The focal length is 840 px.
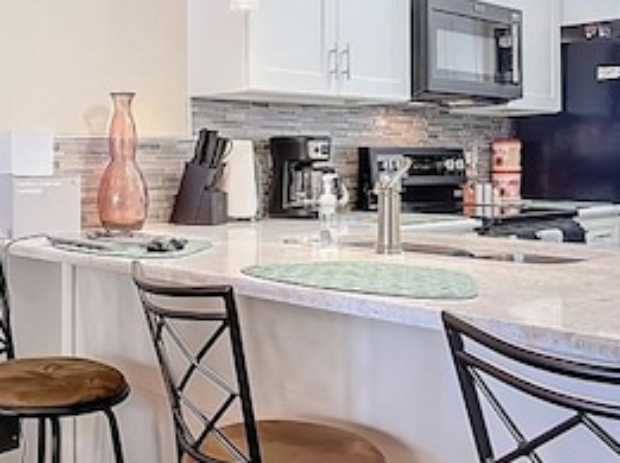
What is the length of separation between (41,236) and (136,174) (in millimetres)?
406

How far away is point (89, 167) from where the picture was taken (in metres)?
2.80

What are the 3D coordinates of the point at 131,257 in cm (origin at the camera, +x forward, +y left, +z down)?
(208, 45, 6)

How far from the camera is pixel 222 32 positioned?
2953 mm

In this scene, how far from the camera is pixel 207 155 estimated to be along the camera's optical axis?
3.00 meters

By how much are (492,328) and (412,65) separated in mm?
2421

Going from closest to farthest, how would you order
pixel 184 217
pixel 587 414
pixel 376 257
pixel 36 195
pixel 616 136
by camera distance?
pixel 587 414 → pixel 376 257 → pixel 36 195 → pixel 184 217 → pixel 616 136

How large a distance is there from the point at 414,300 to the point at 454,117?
10.3 ft

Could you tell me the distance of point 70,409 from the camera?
2.01m

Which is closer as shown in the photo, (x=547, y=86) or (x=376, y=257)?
(x=376, y=257)

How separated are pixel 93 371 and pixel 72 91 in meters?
1.02

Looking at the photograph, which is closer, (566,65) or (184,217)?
(184,217)

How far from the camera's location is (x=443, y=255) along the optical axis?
85.6 inches

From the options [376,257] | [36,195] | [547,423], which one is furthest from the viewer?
[36,195]

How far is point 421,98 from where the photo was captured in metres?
3.66

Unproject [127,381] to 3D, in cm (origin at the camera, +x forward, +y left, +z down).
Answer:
(236, 52, 41)

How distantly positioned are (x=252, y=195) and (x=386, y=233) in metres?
1.09

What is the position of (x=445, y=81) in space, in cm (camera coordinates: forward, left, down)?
(364, -57, -65)

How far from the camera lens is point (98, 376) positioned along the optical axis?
2180mm

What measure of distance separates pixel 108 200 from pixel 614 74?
277 cm

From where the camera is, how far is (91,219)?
282 cm

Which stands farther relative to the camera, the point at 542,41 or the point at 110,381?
the point at 542,41

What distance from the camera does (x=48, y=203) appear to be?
2525mm
